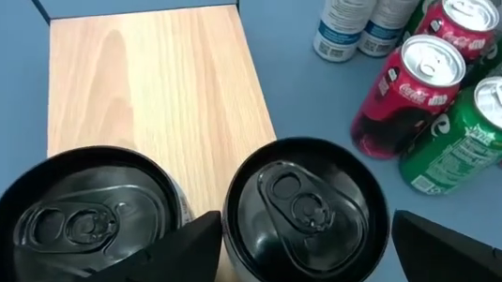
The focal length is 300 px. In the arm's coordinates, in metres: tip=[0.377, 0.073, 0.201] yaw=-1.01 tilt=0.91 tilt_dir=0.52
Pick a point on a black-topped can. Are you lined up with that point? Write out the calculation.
Black-topped can: pixel (304, 217)
Going straight down, the gripper lands at: (307, 224)
Gap right in the image ≈ -0.003 m
Gap up in the image ≈ -0.003 m
Image right, in the arm's axes = (cos(yaw), sin(yaw)) = (cos(-1.01), sin(-1.01)) = (0.532, -0.847)
Image up, in the arm's axes = (-sin(yaw), cos(yaw)) = (0.847, 0.532)
Move = gap right * image right + gap up * image up = -0.003 * (0.532, -0.847) + (-0.003) * (0.847, 0.532) = (-0.004, 0.001) m
New position = tip + move = (0.377, 0.073) + (-0.004, 0.001) = (0.373, 0.074) m
Length of the move = sqrt((-0.004)^2 + 0.001^2) = 0.004 m
Lined up (within 0.02 m)? 0.004 < 0.02, so yes
